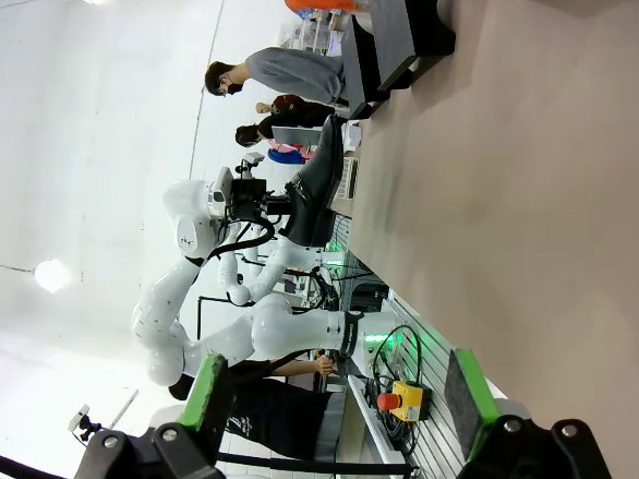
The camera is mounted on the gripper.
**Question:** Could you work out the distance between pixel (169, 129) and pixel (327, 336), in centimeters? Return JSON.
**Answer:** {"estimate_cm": 428.8}

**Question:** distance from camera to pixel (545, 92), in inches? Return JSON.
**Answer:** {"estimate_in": 11.5}

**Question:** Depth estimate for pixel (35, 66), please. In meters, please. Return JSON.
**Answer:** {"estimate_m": 3.834}

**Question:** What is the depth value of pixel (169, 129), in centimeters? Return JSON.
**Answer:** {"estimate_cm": 452.7}

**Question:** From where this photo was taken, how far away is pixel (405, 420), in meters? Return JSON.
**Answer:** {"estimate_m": 0.763}

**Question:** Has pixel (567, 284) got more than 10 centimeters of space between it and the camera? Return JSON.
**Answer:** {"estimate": true}

